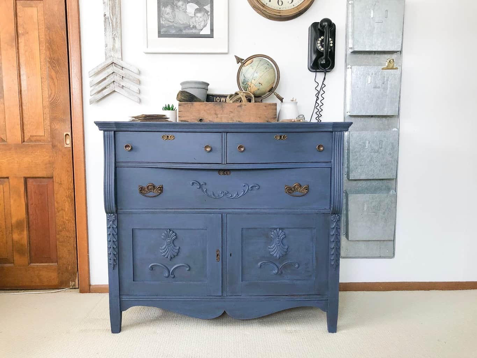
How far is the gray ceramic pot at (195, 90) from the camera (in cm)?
196.7
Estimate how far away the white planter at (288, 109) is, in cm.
194.6
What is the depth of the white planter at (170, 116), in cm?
195.6
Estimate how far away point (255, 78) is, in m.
1.899
